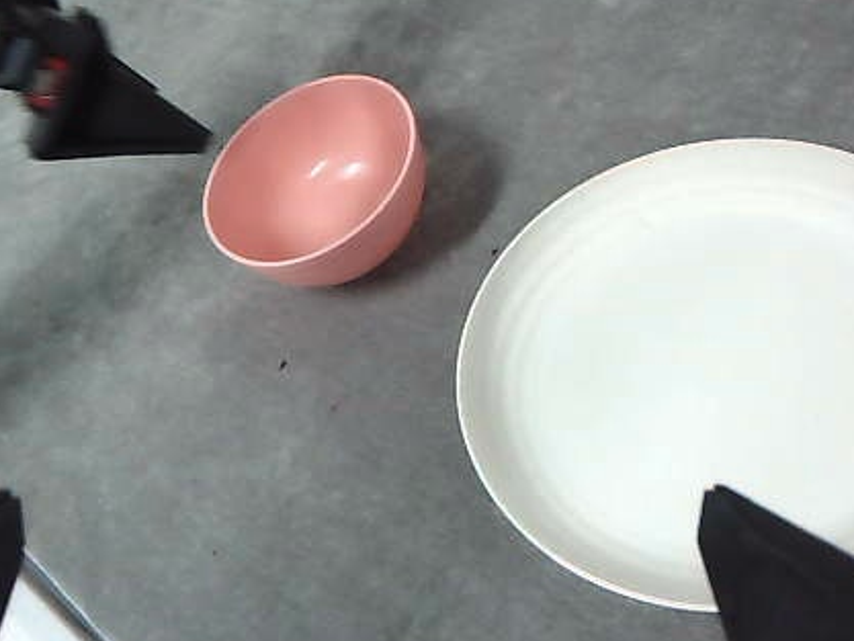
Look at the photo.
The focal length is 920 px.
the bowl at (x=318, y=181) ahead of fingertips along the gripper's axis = 40.5 cm.
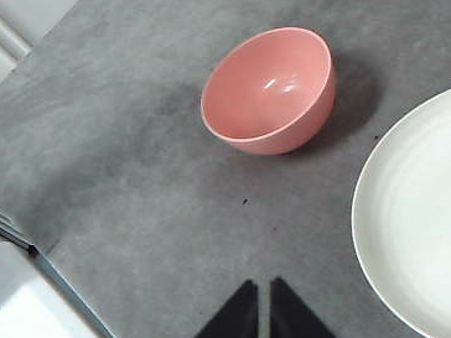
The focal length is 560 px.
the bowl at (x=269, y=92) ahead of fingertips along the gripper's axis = 40.5 cm.
